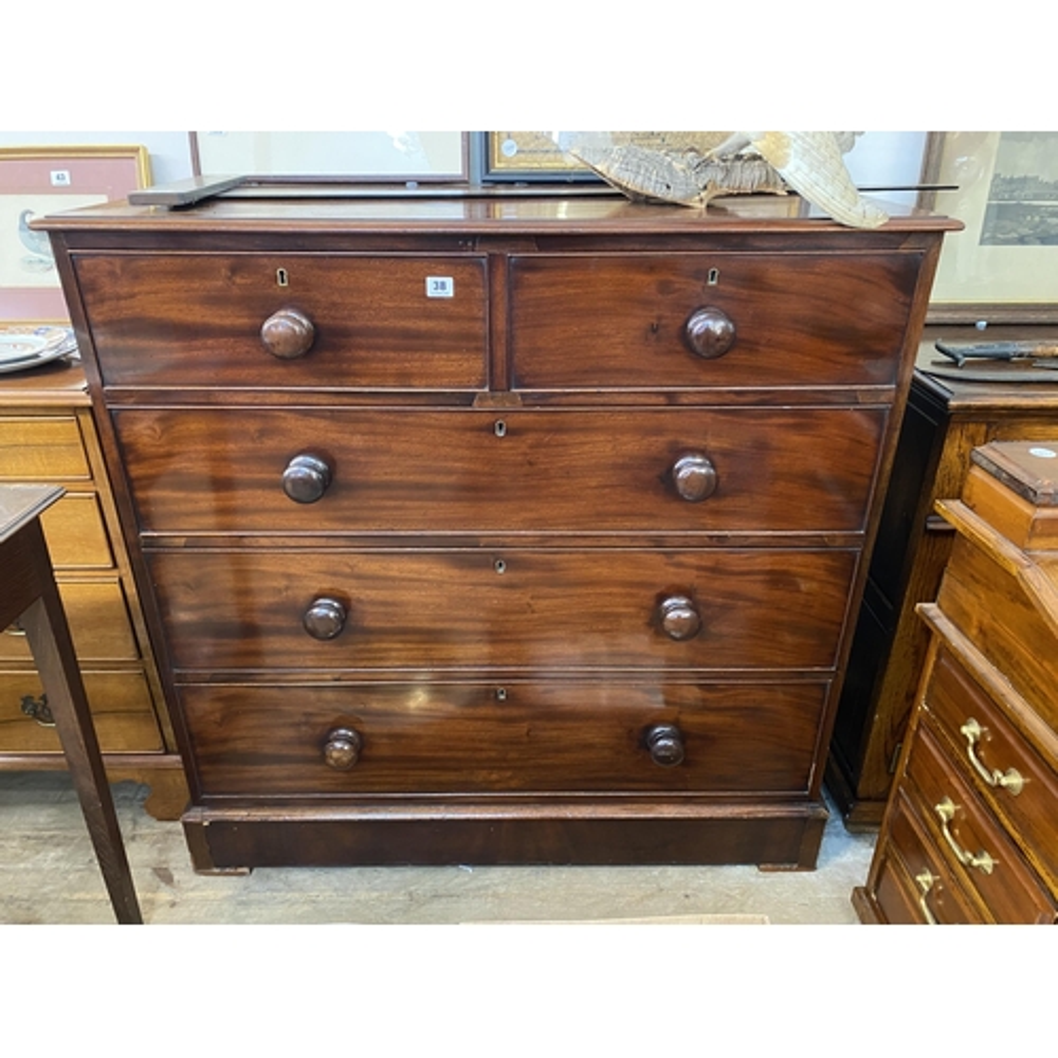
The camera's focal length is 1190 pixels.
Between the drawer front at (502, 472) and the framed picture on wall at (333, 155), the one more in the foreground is the drawer front.
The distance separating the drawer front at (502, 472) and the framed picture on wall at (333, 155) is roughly 0.60 m.
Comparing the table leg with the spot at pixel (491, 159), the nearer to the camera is the table leg.
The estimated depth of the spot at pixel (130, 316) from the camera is 1.39 m.
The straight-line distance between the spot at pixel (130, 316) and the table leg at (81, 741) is 0.53 m.
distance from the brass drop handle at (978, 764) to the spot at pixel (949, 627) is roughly 0.16 m
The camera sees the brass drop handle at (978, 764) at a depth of 1.32 m.
